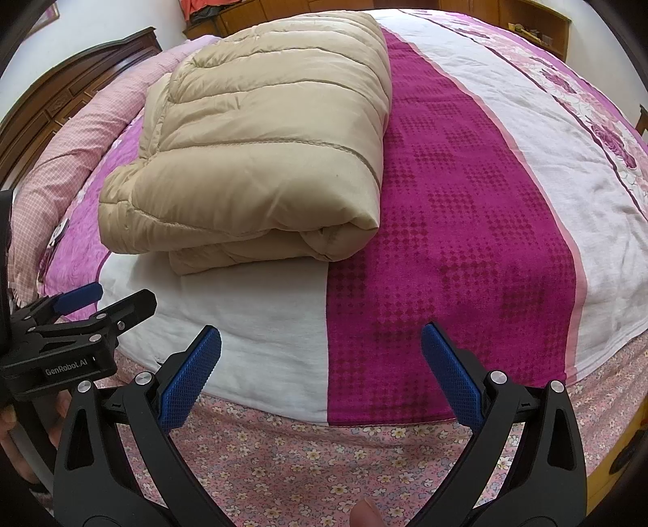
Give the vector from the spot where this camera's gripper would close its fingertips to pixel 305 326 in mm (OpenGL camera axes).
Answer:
(-10, -4, -12)

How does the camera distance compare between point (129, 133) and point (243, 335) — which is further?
point (129, 133)

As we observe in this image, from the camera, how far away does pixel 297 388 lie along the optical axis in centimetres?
13.7

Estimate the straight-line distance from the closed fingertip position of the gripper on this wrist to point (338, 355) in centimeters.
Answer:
2.3

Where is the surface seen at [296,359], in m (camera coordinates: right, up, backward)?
(-0.015, -0.061, -0.139)

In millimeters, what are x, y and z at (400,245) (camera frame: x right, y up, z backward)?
(50, 8, -149)

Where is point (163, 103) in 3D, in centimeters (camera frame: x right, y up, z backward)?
(-15.0, 14.8, -16.4)

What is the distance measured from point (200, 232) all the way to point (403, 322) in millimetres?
120

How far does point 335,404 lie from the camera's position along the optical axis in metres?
0.132

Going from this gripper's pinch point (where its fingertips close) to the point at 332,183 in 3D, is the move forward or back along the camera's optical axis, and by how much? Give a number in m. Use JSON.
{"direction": "back", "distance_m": 0.037}

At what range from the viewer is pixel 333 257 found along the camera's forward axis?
0.442 feet

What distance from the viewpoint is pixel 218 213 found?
0.105m

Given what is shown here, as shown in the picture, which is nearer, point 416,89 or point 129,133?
point 416,89

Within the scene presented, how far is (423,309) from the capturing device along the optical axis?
0.426 ft

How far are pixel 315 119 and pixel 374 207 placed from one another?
0.049 meters

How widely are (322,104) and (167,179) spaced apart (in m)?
0.093

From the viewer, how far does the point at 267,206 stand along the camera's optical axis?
0.318 ft

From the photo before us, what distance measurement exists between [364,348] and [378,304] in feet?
0.088

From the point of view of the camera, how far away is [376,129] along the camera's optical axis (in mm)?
120

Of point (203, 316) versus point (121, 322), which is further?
point (203, 316)

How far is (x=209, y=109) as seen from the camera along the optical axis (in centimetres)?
12.3

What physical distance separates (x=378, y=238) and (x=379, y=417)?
0.379 ft

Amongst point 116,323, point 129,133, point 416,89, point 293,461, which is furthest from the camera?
point 129,133

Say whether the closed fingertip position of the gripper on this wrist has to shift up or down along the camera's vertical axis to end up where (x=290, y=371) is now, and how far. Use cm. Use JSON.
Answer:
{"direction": "down", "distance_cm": 3.3}

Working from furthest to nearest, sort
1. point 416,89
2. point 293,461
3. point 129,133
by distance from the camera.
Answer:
point 129,133 → point 416,89 → point 293,461

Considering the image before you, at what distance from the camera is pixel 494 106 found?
0.674 feet

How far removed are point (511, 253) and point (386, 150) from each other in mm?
139
